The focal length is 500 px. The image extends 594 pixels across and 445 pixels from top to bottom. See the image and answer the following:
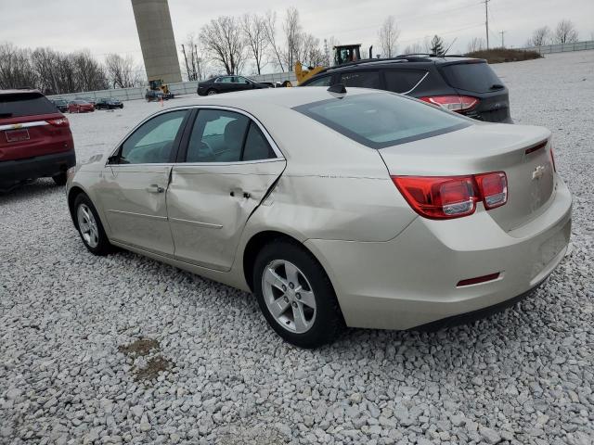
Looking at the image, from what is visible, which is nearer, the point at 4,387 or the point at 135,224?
the point at 4,387

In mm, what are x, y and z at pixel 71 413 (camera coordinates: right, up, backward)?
(-1254, -1058, -2764)

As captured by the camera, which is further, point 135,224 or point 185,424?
point 135,224

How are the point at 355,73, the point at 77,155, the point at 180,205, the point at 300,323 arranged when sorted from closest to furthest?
1. the point at 300,323
2. the point at 180,205
3. the point at 355,73
4. the point at 77,155

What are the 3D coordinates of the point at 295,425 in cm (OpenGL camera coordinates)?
(-1, -102, -251)

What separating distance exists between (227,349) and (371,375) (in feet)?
3.22

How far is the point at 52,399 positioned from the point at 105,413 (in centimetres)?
40

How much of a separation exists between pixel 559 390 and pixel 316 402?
1.23 m

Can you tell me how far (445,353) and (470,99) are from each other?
14.2 feet

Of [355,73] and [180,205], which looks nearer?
[180,205]

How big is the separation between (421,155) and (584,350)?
58.5 inches

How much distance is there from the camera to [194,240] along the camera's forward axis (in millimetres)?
3580

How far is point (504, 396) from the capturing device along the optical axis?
8.32ft

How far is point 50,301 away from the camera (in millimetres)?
4219

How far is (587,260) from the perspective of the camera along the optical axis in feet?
13.0

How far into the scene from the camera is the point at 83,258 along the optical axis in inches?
206

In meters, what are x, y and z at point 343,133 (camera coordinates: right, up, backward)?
(0.27, 0.50, -2.84)

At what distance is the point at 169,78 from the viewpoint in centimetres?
6575

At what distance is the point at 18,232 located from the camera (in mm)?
6535

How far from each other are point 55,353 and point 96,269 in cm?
157

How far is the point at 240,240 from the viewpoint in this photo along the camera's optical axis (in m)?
3.15

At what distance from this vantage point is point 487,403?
2.50 m

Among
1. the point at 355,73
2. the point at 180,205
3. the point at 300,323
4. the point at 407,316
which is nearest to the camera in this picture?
the point at 407,316
